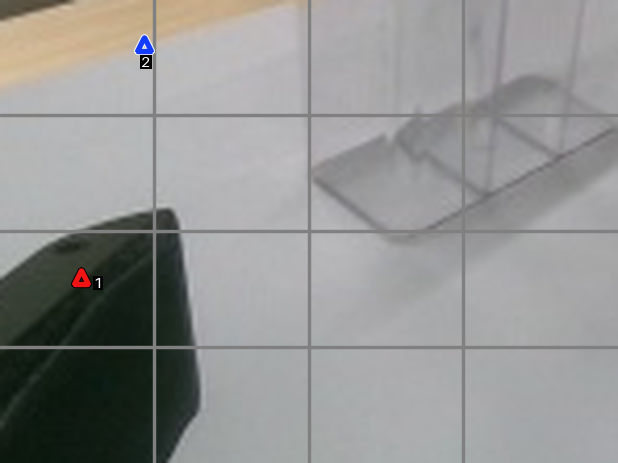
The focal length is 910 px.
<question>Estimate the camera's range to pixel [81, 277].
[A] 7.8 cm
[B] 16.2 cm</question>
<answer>A</answer>
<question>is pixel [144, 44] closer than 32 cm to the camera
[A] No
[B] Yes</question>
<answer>A</answer>
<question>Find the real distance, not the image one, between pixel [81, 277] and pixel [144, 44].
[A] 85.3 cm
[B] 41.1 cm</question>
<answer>B</answer>
